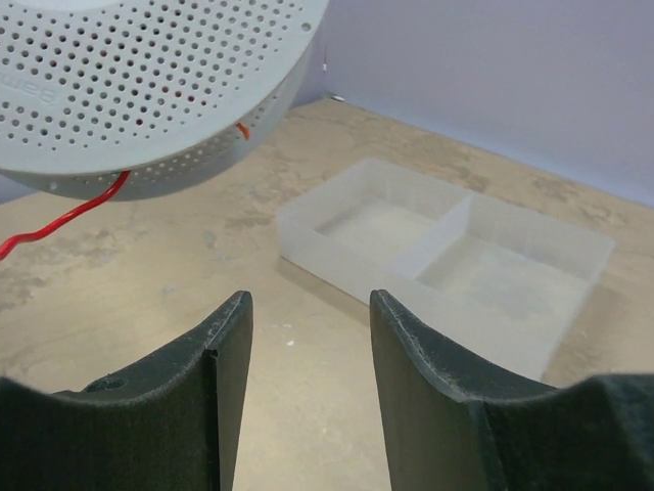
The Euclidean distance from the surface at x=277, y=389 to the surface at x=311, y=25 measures 0.279 m.
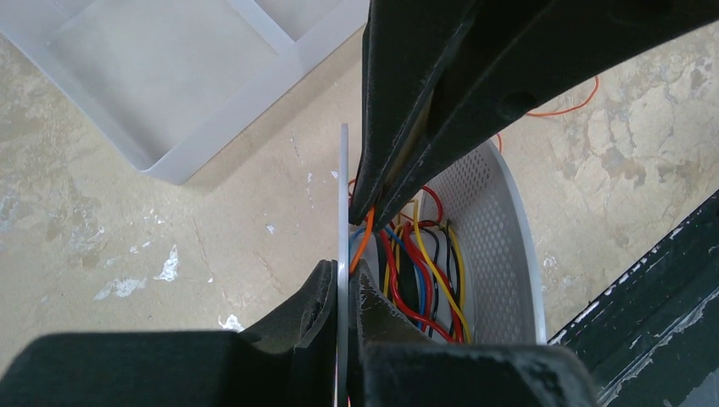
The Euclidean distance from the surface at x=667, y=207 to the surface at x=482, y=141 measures 0.354 m.
